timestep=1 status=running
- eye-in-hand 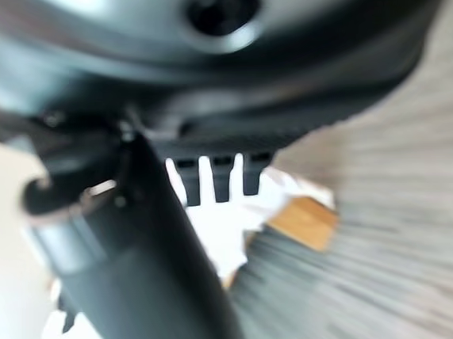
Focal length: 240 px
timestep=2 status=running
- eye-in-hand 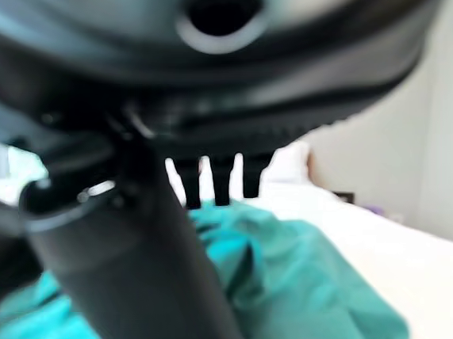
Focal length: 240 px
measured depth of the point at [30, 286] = 14.5 cm
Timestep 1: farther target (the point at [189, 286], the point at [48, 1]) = the point at [189, 286]
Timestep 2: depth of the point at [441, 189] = 134.2 cm
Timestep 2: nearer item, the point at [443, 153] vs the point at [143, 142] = the point at [143, 142]
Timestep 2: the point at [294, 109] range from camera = 5.9 cm
